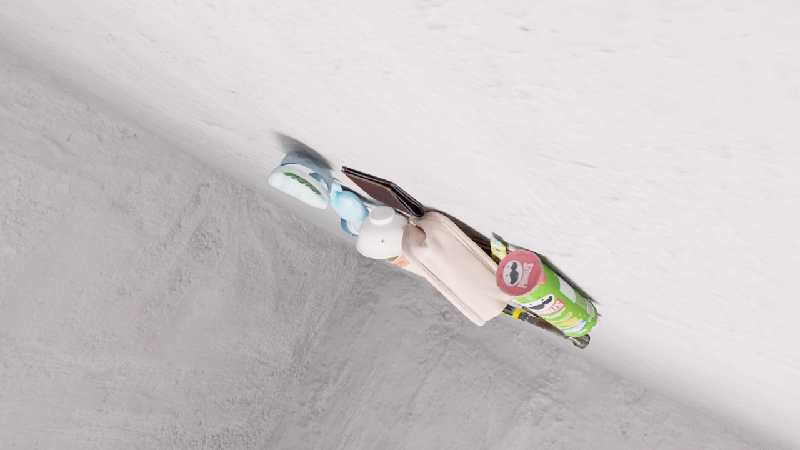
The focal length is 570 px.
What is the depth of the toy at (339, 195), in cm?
115.6
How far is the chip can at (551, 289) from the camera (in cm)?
88.9
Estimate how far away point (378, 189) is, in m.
0.895
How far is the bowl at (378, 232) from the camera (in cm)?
109.0
